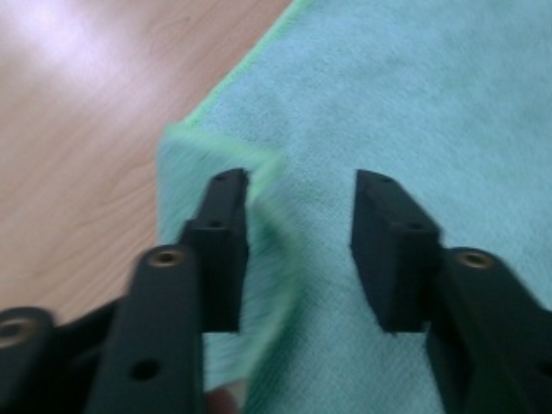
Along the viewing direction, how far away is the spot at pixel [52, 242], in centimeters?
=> 17 centimeters
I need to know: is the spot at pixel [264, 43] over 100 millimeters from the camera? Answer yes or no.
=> yes
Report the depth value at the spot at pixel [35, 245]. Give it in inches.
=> 7 inches
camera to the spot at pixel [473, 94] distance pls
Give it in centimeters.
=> 15 centimeters
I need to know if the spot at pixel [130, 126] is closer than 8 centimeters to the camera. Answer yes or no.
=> no
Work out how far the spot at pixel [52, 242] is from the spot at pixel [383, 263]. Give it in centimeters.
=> 15 centimeters
